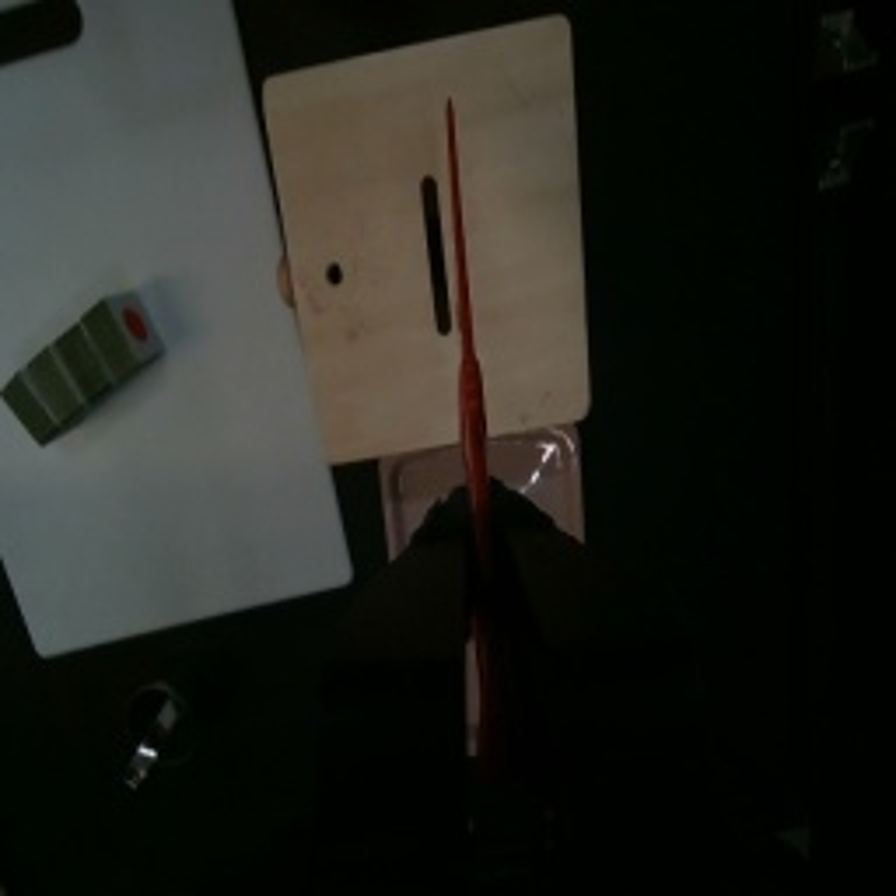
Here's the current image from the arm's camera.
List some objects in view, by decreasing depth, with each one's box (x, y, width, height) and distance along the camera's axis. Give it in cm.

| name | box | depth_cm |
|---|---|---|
| clear plastic container | [378, 427, 206, 329] | 41.7 |
| shiny metal object | [122, 690, 64, 101] | 40.3 |
| white cutting board | [0, 0, 350, 654] | 36.7 |
| wooden cutting board | [266, 18, 322, 444] | 26.9 |

